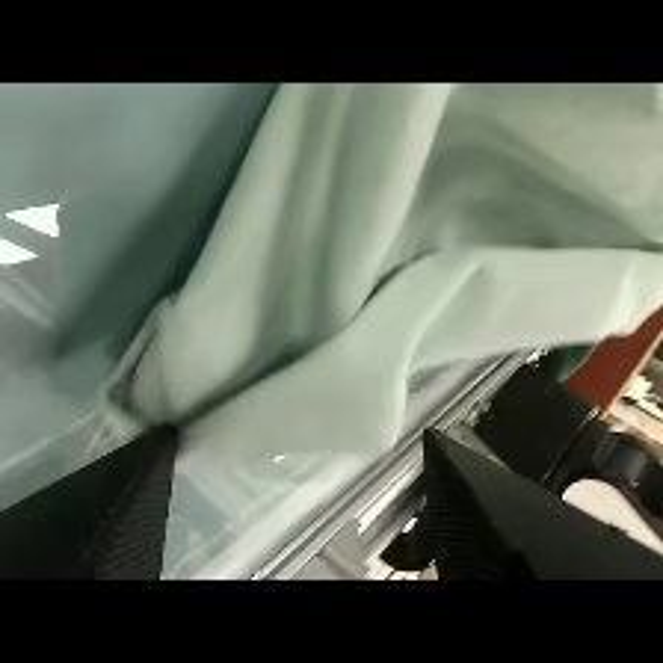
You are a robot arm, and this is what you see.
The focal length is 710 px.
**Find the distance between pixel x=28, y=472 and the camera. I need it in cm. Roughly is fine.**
Estimated at 18 cm.

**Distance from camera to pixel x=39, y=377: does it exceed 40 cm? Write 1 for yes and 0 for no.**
0

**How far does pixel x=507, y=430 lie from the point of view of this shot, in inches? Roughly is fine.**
I'd estimate 24 in.

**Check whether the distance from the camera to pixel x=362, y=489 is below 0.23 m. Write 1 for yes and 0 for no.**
0

